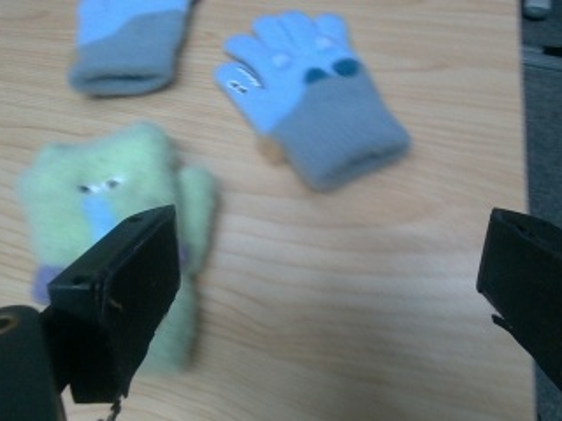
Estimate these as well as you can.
What's the distance from my viewpoint to the blue glove near (315, 83)?
201 millimeters.

the surface at (39, 318) further from lens than the surface at (92, 186)
True or false?
False.

Pick the nearer of the surface at (399, 342) and the surface at (308, 202).
The surface at (399, 342).

Report the point-to-point distance between the blue glove near (315, 83) and the surface at (6, 142).
173 millimeters.

ok so the surface at (6, 142) and the surface at (352, 288), which one is further away from the camera in this shot
The surface at (6, 142).

